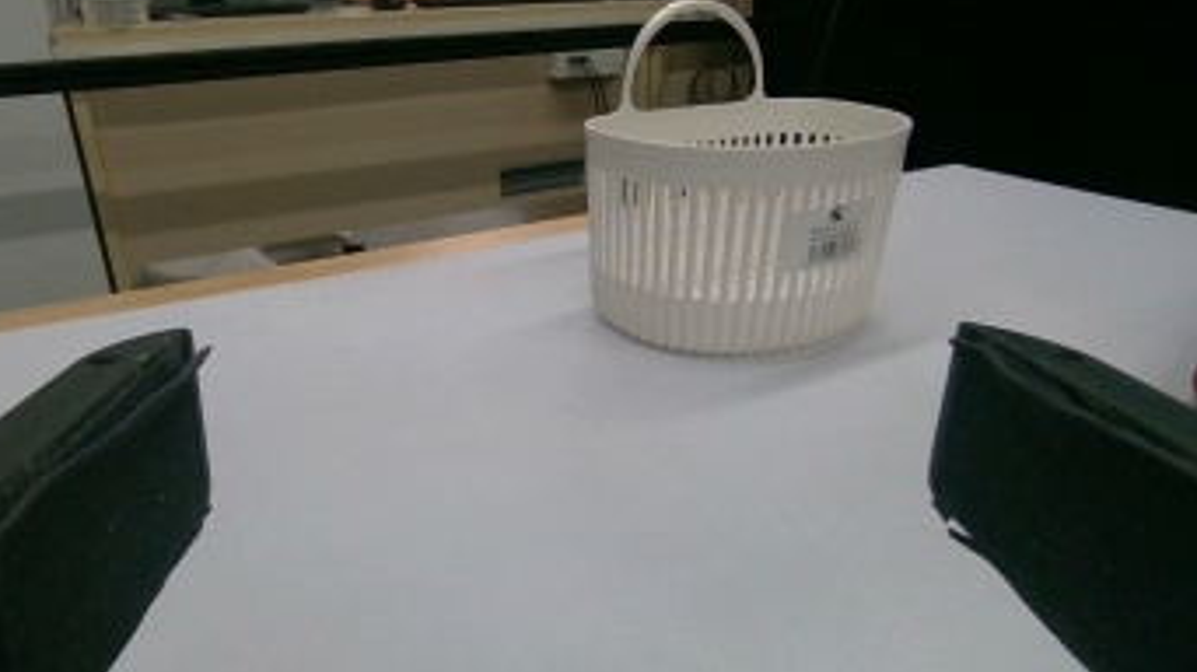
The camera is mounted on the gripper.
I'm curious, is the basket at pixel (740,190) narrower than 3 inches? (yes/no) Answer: no
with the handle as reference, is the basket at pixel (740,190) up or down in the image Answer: down
